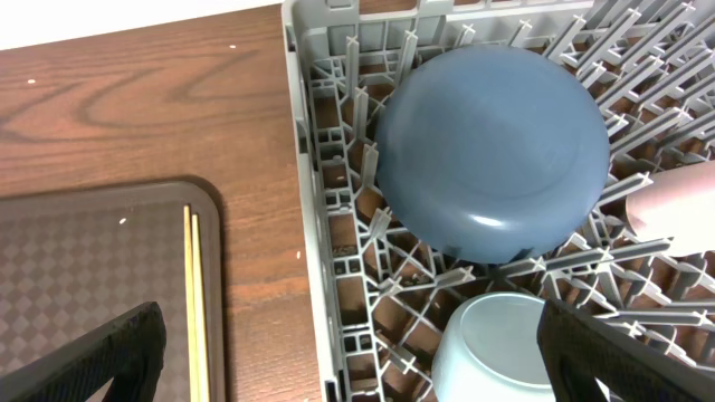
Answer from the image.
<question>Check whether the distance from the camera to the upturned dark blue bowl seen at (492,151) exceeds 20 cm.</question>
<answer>Yes.</answer>
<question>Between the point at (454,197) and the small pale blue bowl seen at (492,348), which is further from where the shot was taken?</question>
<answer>the point at (454,197)</answer>
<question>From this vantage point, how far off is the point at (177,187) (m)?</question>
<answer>About 0.364 m from the camera.</answer>
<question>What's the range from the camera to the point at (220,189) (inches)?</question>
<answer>14.7 in or so.</answer>
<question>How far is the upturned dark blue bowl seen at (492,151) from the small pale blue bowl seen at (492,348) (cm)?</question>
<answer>It comes to 14.2 cm.</answer>
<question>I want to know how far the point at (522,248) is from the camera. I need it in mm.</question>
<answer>It's roughly 276 mm from the lens.</answer>
